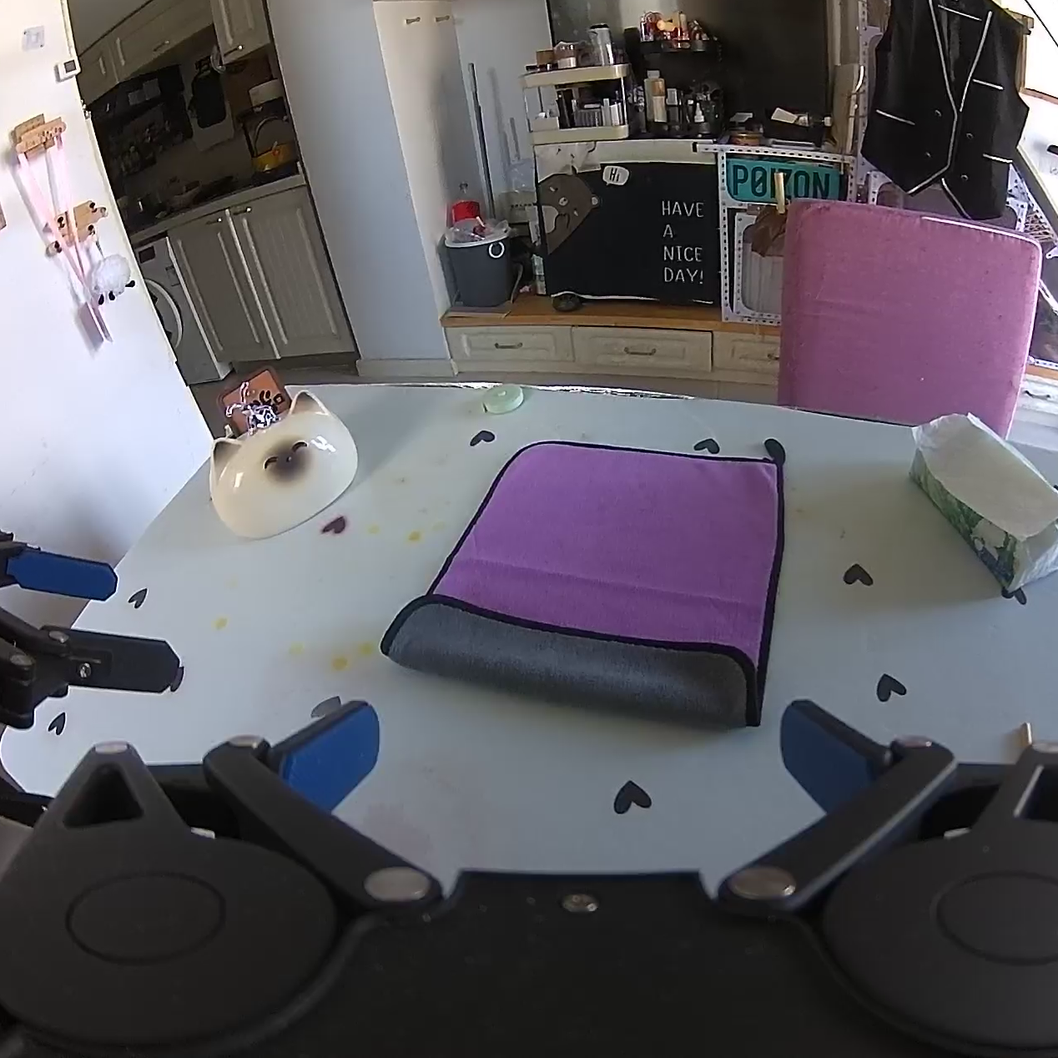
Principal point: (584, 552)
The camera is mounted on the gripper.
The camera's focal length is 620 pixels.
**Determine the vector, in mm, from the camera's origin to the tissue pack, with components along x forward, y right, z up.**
(438, 371, 23)

